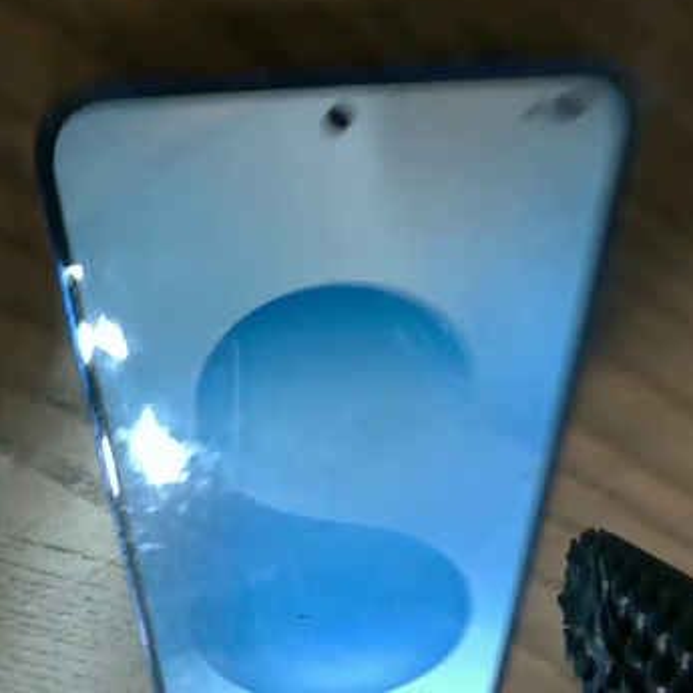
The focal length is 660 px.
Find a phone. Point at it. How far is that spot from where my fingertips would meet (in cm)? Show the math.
Where the fingertips would meet: at (253, 563), depth ≈ 9.5 cm
Phone: at (328, 229), depth ≈ 9.0 cm
Forward = object depth − fingertip depth = 9.0 − 9.5 = -0.5 cm
Right of the fingertips ≈ 1.0 cm
Down from the fingertips ≈ -4.8 cm
Straight-line distance = √(forward² + right² + down²) = √((-0.5)² + 1.0² + (-4.8)²) = 4.9 cm
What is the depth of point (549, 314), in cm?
9.9
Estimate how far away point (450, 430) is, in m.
0.109
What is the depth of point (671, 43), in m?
0.087
